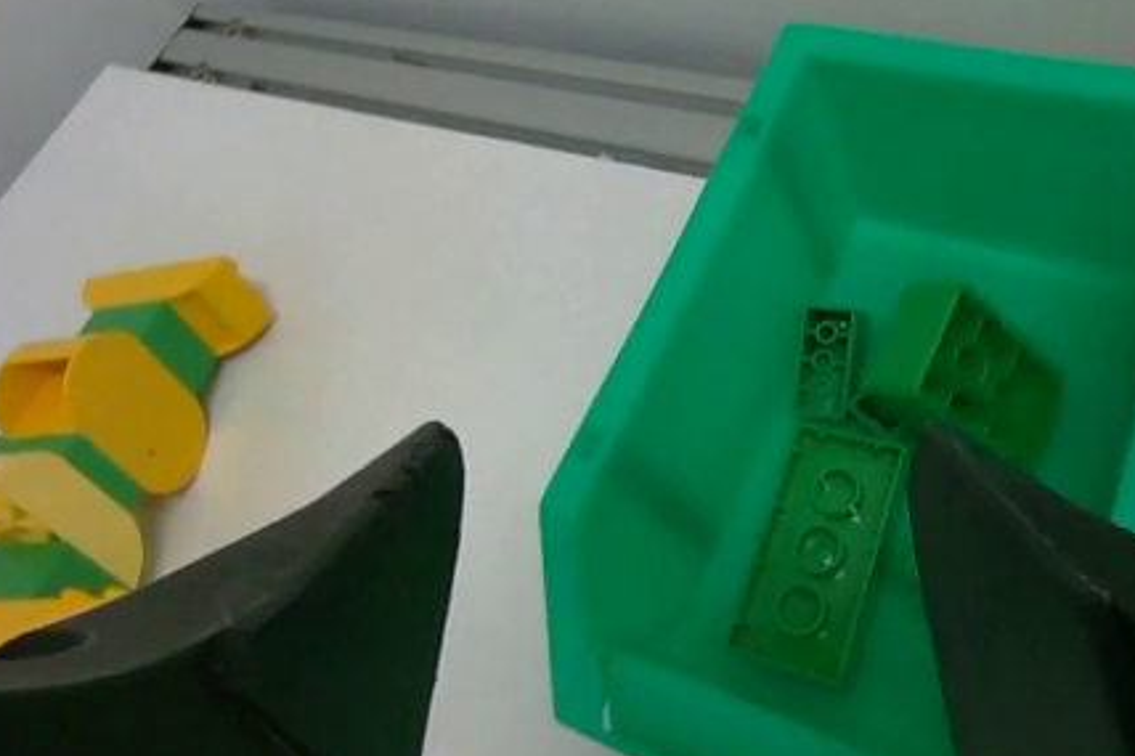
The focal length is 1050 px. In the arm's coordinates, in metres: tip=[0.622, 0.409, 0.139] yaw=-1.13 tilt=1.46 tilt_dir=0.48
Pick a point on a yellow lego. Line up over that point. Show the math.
Yellow lego: at (218, 303)
Going straight down, the gripper lands at: (861, 685)
Offset right in the picture ~ -0.212 m
Offset up in the picture ~ 0.141 m
Picture right, in the arm's axes = (cos(yaw), sin(yaw)) = (cos(-1.13), sin(-1.13)) = (0.427, -0.904)
Picture up, in the arm's axes = (-sin(yaw), cos(yaw)) = (0.904, 0.427)
Move = offset right * picture right + offset up * picture up = -0.212 * (0.427, -0.904) + 0.141 * (0.904, 0.427) = (0.037, 0.252) m
Target = tip + move = (0.622, 0.409) + (0.037, 0.252) = (0.659, 0.661) m
Length of the move = sqrt(0.037**2 + 0.252**2) = 0.255 m
Lined up to begin with (within 0.02 m)? 0.255 >= 0.02, so no
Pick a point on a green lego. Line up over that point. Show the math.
Green lego: at (841, 478)
Going straight down, the gripper lands at: (861, 685)
Offset right in the picture ~ 0.001 m
Offset up in the picture ~ 0.051 m
Picture right, in the arm's axes = (cos(yaw), sin(yaw)) = (cos(-1.13), sin(-1.13)) = (0.427, -0.904)
Picture up, in the arm's axes = (-sin(yaw), cos(yaw)) = (0.904, 0.427)
Move = offset right * picture right + offset up * picture up = 0.001 * (0.427, -0.904) + 0.051 * (0.904, 0.427) = (0.047, 0.021) m
Target = tip + move = (0.622, 0.409) + (0.047, 0.021) = (0.669, 0.430) m
Length of the move = sqrt(0.047**2 + 0.021**2) = 0.051 m
Lined up to begin with (within 0.02 m)? 0.051 >= 0.02, so no
